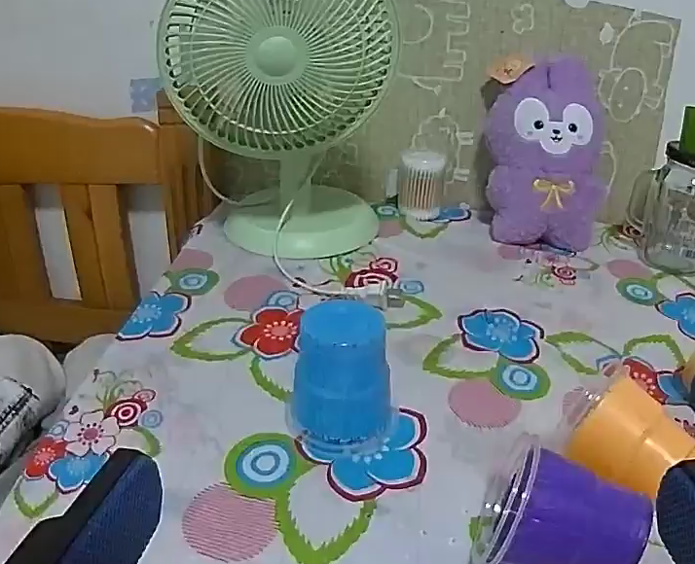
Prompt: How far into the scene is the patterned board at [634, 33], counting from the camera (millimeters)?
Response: Roughly 626 mm.

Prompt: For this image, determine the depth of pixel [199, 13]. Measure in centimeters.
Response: Looks like 47.3 cm.

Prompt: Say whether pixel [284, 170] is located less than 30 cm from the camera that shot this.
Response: Nope

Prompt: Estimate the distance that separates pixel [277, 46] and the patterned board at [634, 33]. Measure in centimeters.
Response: I get 44.6 cm.

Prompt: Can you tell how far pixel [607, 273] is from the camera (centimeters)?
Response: Depth: 60.6 cm.

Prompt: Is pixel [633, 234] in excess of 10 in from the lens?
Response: Yep

